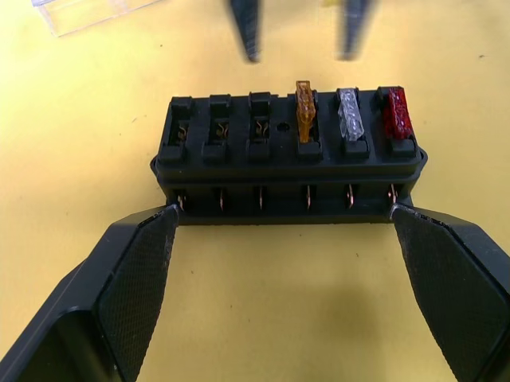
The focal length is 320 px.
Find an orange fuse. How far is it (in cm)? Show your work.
Location: (305, 111)
Edges: (305, 80), (307, 142)
Size in the image = sqrt((307 - 305)^2 + (142 - 80)^2) = 62 px
Physical size: about 2.2 cm
Depth = focal length * physical size / size in the image = 320 * 2.2 / 62 = 11.4 cm
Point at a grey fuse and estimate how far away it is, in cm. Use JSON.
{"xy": [349, 116], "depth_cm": 10.5}
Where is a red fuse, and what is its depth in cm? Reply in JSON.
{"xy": [396, 112], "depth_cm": 10.3}
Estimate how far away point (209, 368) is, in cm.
9.9
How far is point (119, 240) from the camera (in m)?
0.07
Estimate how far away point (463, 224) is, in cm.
7.2
